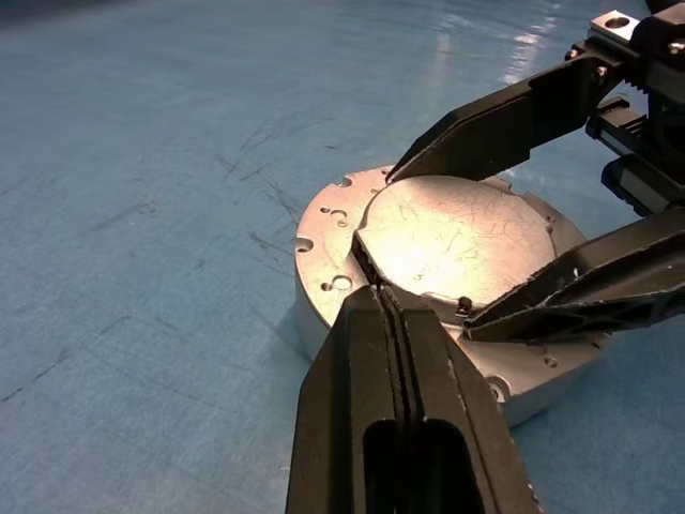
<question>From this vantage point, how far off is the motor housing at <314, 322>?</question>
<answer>About 115 mm</answer>
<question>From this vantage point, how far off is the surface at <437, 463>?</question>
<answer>About 63 mm</answer>
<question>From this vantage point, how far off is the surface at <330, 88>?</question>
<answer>About 318 mm</answer>
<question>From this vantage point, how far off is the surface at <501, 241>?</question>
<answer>About 120 mm</answer>
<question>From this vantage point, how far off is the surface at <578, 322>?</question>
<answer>About 98 mm</answer>
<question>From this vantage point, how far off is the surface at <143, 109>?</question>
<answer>About 271 mm</answer>
